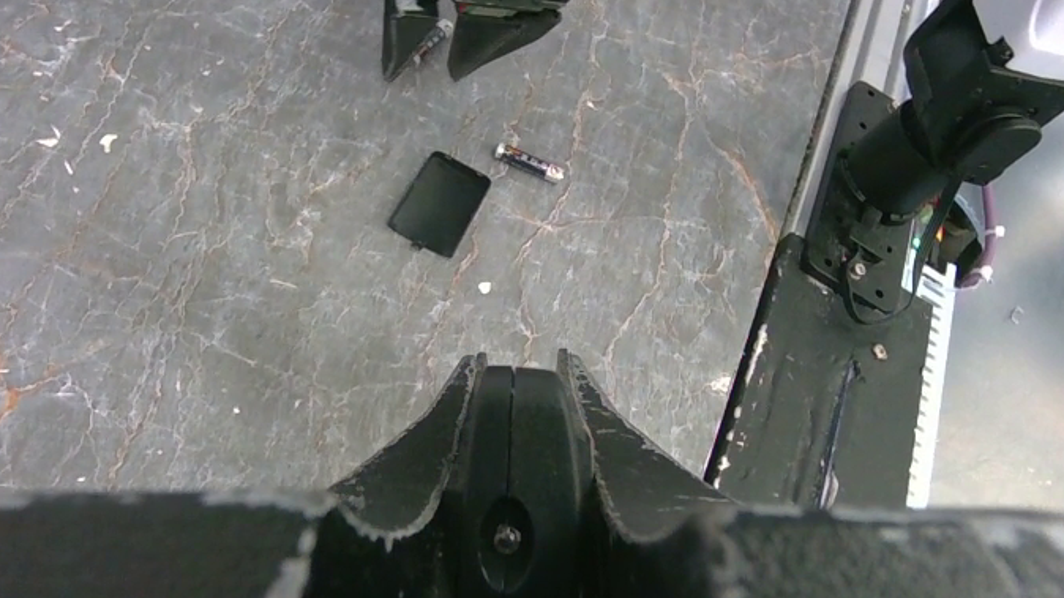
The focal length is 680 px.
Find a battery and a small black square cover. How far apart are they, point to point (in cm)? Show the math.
Battery: at (520, 158), depth ~ 40.1 cm
Small black square cover: at (445, 193), depth ~ 38.2 cm
Difference across the image ~ 4.7 cm
Depth difference = 40.1 - 38.2 = 1.9 cm
Straight-line distance = sqrt(difference across the image**2 + depth difference**2) = sqrt(4.7**2 + 1.9**2) = 5.1 cm
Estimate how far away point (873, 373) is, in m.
0.418
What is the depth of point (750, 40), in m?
0.531
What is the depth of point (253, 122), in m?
0.367
